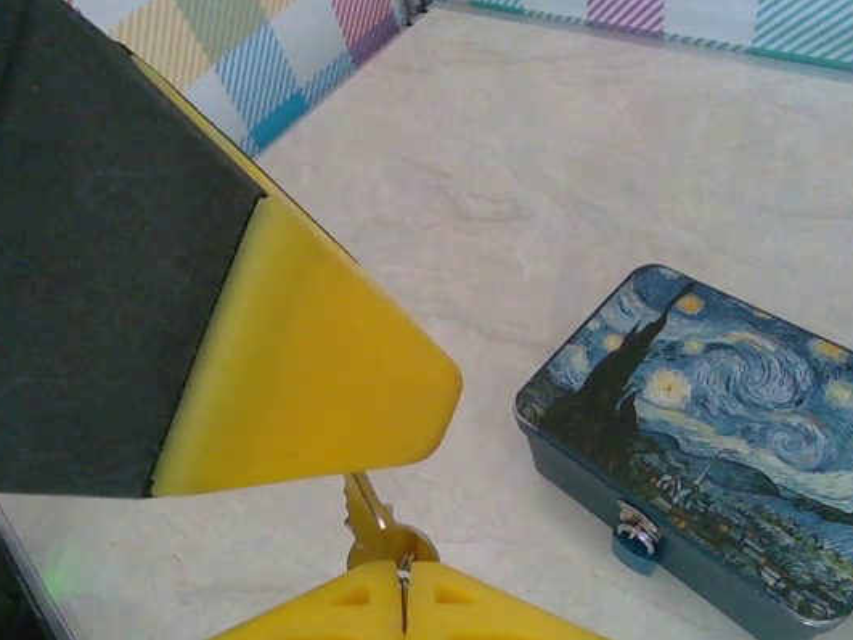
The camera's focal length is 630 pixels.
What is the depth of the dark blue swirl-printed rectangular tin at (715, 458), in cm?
32.2
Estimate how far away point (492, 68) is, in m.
0.662
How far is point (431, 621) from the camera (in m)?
0.073
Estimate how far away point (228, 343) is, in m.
0.066
